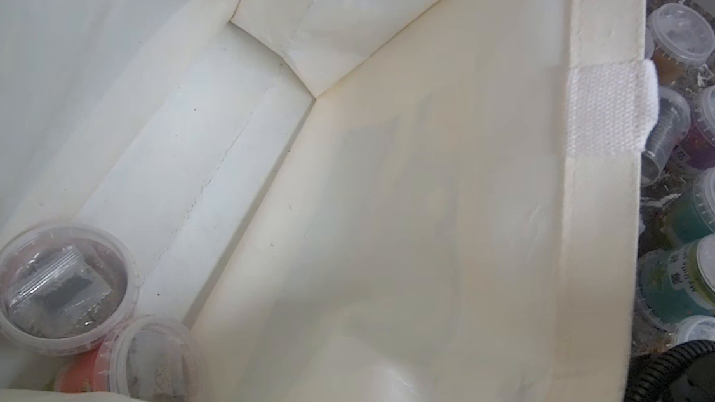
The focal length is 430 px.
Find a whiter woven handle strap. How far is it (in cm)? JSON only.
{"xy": [611, 113], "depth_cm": 17.0}
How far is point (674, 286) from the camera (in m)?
0.345
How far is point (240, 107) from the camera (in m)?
0.359
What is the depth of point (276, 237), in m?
0.321
